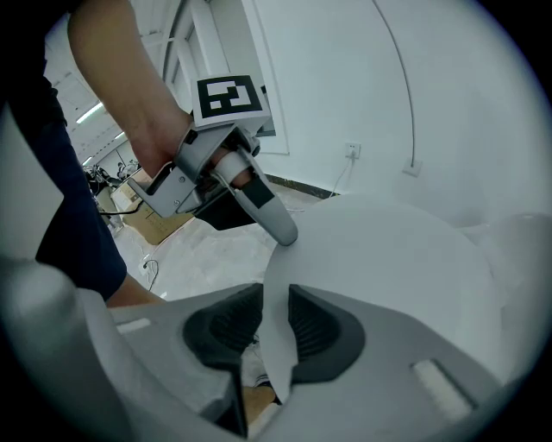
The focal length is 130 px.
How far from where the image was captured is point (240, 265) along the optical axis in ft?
2.444

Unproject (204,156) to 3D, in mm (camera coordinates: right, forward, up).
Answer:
(-55, 88, 49)

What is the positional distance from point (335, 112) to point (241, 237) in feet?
3.323

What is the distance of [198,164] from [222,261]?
821 mm

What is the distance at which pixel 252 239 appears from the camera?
2.884 ft

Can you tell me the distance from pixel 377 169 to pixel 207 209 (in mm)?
869

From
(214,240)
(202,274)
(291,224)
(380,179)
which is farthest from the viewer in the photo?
(214,240)

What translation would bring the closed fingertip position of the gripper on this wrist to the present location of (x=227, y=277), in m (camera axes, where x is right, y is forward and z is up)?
(-0.277, 0.591, -0.287)

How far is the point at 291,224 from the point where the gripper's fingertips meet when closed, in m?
0.061

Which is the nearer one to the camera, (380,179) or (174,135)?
(174,135)

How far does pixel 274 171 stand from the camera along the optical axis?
52.17 inches

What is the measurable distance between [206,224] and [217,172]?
3.875 feet

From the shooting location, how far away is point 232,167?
10.6 cm

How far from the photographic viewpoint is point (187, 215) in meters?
1.230

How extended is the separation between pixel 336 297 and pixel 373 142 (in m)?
0.831

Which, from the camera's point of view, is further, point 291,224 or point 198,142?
point 291,224

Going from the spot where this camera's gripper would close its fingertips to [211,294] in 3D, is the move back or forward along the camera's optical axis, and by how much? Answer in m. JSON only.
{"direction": "back", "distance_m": 0.031}

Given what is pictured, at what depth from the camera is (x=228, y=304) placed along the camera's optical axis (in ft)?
0.215

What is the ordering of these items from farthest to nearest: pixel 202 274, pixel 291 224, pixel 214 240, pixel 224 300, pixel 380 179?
pixel 214 240
pixel 202 274
pixel 380 179
pixel 291 224
pixel 224 300

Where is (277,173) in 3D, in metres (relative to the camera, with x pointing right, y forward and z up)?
(0.013, 1.314, 0.480)

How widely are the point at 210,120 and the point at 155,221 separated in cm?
139.5

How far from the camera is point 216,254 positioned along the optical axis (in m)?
0.845

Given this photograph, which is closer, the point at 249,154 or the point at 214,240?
the point at 249,154

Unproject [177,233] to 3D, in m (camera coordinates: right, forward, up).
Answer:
(-0.995, 1.129, -0.144)

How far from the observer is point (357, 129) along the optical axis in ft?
1.873

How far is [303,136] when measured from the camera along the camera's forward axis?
0.856 metres

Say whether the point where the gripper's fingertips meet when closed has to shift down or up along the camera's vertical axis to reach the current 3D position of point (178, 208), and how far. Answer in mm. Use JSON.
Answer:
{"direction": "up", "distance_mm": 63}
